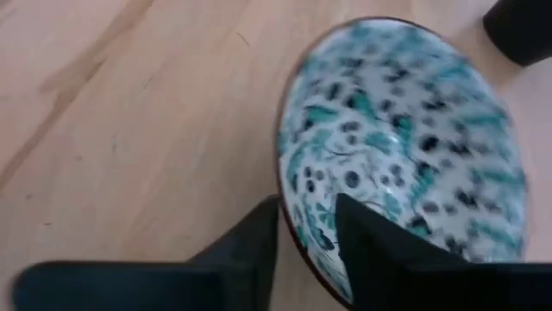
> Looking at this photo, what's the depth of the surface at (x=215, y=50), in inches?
6.6
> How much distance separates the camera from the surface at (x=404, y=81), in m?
0.134
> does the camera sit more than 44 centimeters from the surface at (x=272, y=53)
no
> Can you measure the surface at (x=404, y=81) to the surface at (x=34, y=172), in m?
0.164
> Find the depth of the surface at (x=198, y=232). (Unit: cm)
12.3
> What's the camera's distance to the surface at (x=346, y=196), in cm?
10.4
